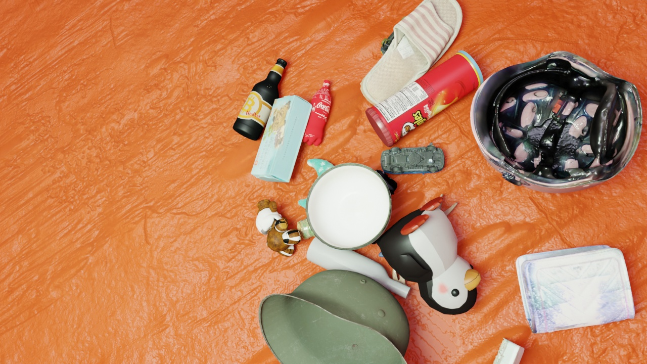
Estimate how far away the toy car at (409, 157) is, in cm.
88.9
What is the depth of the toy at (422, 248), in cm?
79.9
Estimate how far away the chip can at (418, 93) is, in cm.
89.3
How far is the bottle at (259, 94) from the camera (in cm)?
98.4
